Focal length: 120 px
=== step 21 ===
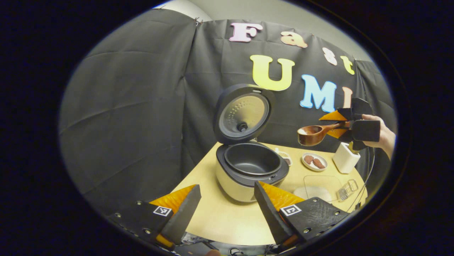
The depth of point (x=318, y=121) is 29.9 in.
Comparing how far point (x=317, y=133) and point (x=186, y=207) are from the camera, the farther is point (x=317, y=133).
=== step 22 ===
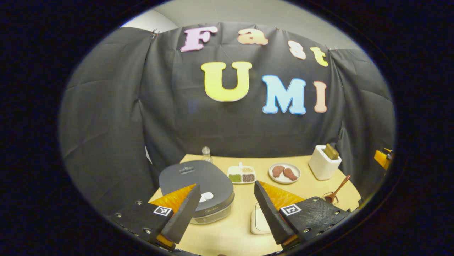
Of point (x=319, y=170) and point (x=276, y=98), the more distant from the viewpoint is point (x=276, y=98).
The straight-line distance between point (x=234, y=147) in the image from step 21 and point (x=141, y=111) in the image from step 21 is 23.7 in.
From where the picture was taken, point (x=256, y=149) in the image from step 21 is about 19.5 in away.
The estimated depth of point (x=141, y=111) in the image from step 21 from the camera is 21.1 in.
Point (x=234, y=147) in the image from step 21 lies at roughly 18.2 in from the camera.
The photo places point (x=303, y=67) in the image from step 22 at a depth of 24.1 in.
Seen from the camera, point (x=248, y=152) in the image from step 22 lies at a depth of 33.9 in.
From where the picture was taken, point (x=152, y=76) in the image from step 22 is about 26.1 in away.
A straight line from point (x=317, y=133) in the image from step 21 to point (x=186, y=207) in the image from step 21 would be 15.0 in long.
